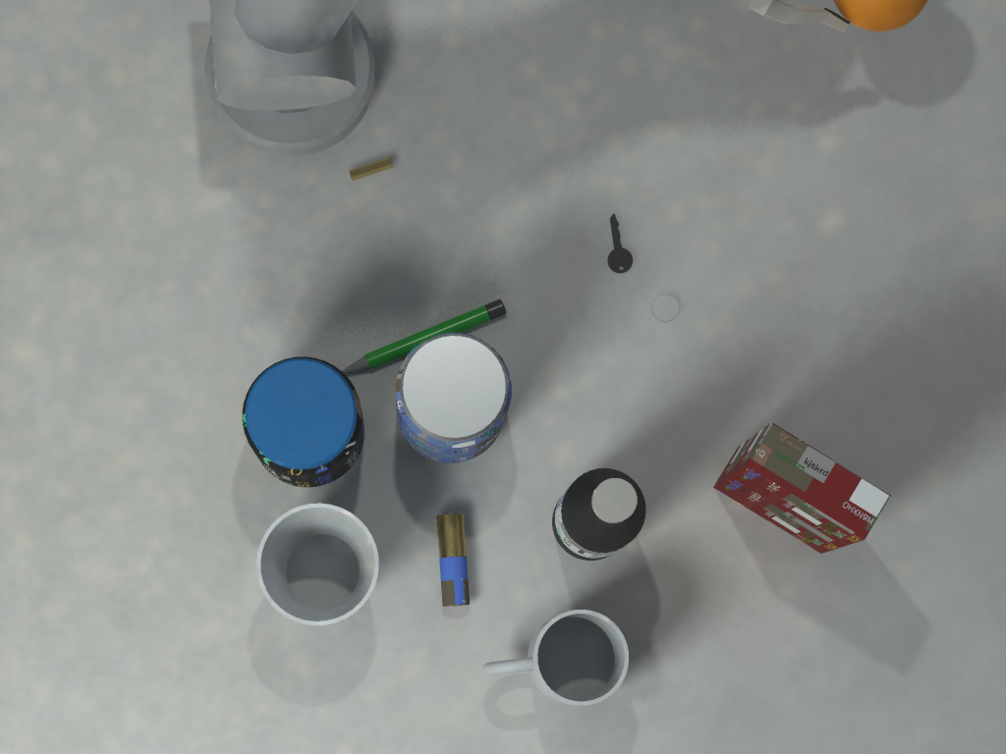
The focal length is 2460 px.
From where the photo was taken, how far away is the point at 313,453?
1769mm

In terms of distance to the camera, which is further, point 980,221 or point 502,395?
point 980,221

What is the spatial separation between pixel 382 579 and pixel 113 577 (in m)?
0.207

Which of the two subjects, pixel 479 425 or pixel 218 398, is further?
pixel 218 398

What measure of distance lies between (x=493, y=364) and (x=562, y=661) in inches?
10.34

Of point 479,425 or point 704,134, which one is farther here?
point 704,134

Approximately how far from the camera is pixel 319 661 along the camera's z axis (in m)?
1.886

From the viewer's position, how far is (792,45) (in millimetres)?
1961

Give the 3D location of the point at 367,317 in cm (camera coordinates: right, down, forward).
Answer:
(-10.6, -4.6, 192.1)

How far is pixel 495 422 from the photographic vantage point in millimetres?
1776

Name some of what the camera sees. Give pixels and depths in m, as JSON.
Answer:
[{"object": "jar", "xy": [452, 397], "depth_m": 1.765}, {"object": "key", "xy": [618, 251], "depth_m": 1.931}]

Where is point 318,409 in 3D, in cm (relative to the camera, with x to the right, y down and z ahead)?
(-13.3, 2.4, 177.3)

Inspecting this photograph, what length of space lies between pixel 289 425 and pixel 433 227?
24.3 cm

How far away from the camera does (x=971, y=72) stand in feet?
6.443

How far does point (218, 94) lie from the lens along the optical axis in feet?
5.779

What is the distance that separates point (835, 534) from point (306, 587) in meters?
0.410

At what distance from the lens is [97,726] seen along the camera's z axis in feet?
6.147

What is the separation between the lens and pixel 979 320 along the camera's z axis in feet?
6.362
